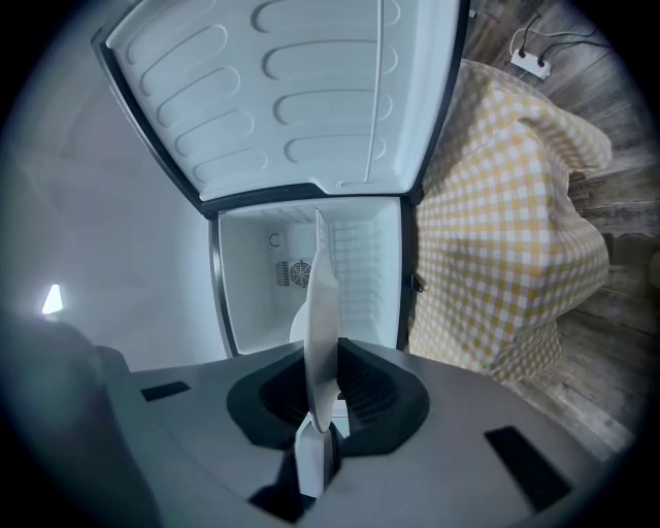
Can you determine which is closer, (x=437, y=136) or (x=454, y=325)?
(x=437, y=136)

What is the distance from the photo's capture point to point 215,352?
4.475 ft

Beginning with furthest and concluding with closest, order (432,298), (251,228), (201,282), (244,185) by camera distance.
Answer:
(201,282), (251,228), (432,298), (244,185)

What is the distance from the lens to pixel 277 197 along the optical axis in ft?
0.867

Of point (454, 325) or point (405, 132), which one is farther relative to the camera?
point (454, 325)

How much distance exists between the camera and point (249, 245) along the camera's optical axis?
43.8cm

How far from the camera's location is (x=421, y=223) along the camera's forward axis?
0.294 meters

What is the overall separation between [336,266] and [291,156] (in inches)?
14.80

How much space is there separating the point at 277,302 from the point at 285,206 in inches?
14.68

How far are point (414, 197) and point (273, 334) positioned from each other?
52.7 centimetres

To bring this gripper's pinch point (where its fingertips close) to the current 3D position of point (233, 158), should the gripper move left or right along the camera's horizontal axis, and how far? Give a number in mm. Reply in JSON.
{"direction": "left", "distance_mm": 146}

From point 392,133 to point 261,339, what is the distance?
0.562 meters

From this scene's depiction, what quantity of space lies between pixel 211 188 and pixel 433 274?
44.4 cm

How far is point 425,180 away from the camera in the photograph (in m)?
0.258

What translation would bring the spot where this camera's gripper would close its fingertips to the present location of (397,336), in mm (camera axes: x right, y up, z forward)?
(166, -118, 229)

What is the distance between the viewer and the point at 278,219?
426mm

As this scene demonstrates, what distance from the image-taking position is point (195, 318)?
1364mm

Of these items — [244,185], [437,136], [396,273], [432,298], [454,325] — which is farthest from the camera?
[396,273]

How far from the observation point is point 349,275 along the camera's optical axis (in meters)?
0.532

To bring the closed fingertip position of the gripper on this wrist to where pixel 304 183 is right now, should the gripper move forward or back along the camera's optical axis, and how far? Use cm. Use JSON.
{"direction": "forward", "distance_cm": 13.0}

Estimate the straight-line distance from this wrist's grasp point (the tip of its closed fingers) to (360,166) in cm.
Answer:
23.0

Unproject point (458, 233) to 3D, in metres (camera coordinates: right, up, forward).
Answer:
(0.187, 0.045, 0.189)

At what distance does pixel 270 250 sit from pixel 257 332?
0.922ft

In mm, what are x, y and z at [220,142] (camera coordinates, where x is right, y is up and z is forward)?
(-165, 183, 171)

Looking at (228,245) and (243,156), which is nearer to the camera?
(243,156)

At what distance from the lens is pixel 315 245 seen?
524 mm

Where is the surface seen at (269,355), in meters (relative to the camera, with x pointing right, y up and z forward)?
(-0.034, -0.051, 0.078)
